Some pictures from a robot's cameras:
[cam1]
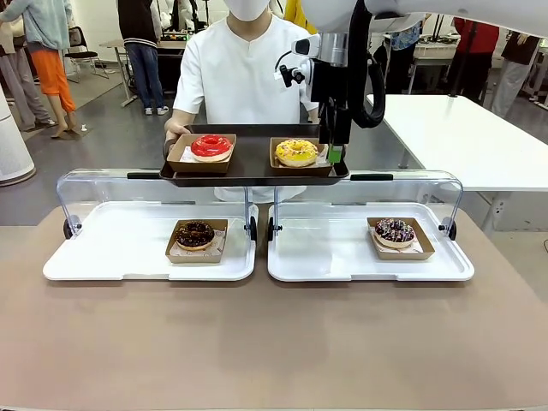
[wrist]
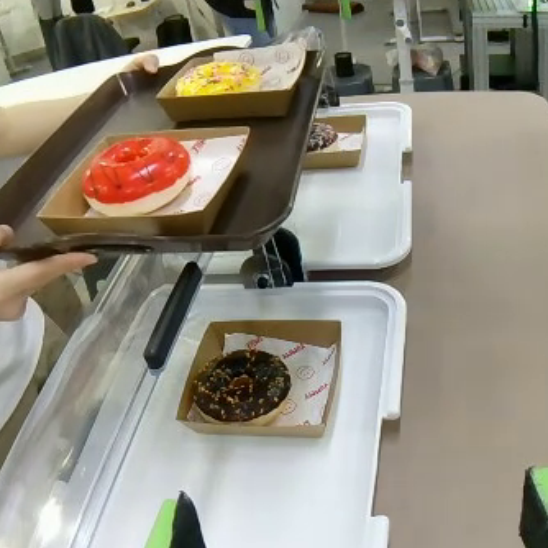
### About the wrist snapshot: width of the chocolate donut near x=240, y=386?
0.097m.

